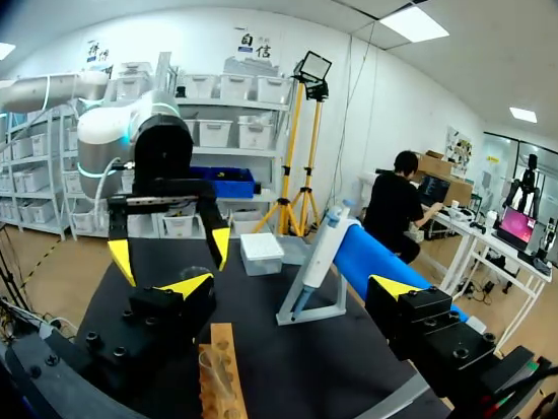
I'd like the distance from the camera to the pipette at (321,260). ~31 centimetres
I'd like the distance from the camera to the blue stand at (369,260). ~25 centimetres
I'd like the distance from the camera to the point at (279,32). ~182 centimetres
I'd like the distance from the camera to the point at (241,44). ~179 centimetres
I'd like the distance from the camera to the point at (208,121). ~158 centimetres
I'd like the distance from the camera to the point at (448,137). ~293 centimetres
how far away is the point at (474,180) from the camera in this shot ~355 centimetres
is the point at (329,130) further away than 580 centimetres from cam no
